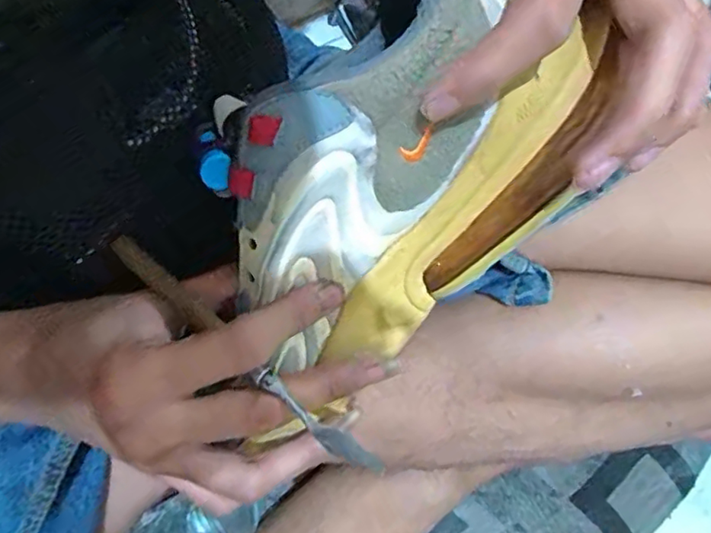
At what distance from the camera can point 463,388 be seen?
29.3cm

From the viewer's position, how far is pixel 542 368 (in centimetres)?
27.7

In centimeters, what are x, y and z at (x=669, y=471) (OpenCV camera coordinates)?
(19.9, 13.0, 36.3)

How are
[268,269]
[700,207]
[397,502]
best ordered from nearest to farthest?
[268,269], [700,207], [397,502]

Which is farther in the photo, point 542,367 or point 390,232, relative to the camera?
point 542,367

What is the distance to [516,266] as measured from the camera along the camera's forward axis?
0.269m

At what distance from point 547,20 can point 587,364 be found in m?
0.163

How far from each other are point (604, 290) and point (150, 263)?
21.0 centimetres

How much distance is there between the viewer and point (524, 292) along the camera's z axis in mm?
271

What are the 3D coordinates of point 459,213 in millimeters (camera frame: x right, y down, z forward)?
(43, -22, 234)

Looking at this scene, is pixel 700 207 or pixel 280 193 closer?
pixel 280 193

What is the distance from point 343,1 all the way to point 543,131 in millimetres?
461

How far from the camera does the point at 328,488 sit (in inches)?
12.66

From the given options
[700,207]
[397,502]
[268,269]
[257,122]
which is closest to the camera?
[257,122]

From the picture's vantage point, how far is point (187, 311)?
23.6cm

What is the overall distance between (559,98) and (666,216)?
0.324 feet

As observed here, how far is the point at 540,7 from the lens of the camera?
6.66 inches

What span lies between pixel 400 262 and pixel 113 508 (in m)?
0.214

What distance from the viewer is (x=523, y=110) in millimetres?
209

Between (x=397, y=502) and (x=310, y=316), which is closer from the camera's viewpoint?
(x=310, y=316)

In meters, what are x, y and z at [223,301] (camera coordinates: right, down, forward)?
(-0.058, 0.016, 0.251)

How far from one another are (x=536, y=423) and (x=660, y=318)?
79mm

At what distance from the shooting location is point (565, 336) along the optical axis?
10.69 inches
